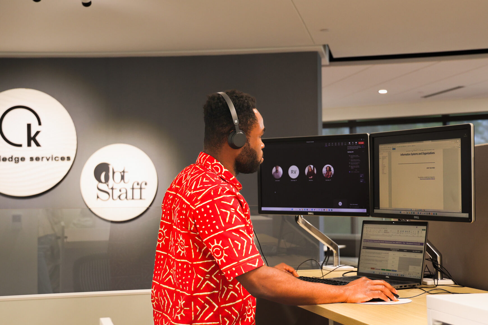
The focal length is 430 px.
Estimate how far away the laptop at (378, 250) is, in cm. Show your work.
Edges: (334, 278), (422, 278)
True size ~ 32.8 cm
Size in pixels = 422 - 334 = 88 px
Depth = focal length * true size / size in pixels = 430 * 32.8 / 88 = 160.3 cm
